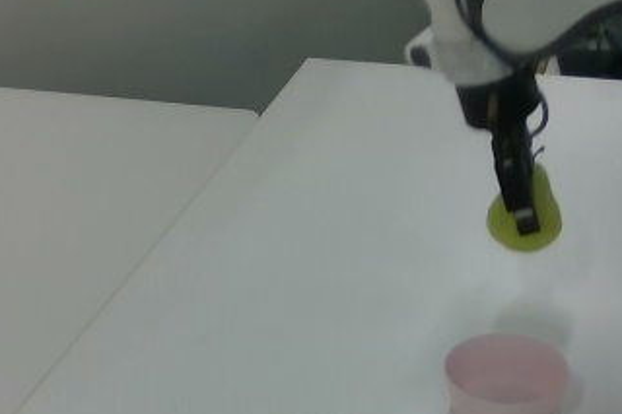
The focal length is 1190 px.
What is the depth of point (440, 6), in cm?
106.9
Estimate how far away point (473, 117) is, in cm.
114.1
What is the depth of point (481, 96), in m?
1.116
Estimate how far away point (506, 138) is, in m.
1.140
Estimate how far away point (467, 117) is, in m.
1.150
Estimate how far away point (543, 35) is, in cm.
94.9
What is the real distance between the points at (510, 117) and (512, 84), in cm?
3.3
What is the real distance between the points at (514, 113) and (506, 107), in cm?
1.0
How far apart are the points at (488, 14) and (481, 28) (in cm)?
2.0
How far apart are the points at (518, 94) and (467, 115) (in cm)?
5.4
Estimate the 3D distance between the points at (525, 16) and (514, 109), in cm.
18.8
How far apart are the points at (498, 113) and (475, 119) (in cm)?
2.6
